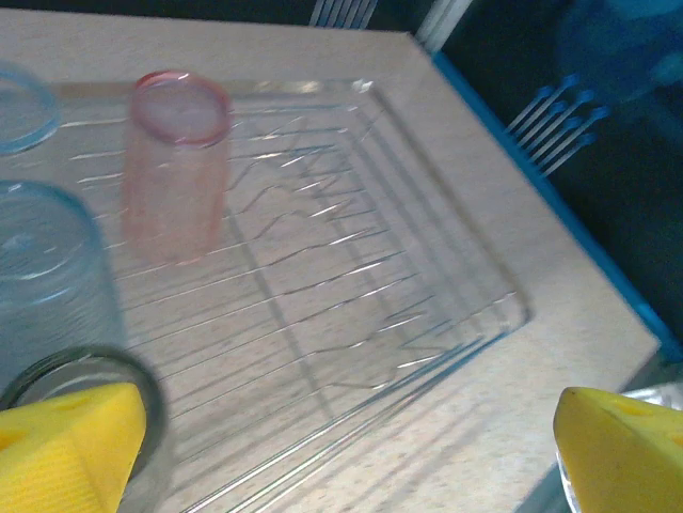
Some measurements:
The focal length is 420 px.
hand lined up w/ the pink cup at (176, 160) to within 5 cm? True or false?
false
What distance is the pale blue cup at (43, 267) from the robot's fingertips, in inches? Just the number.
6.3
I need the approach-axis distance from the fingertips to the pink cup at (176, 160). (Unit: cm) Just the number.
19.0
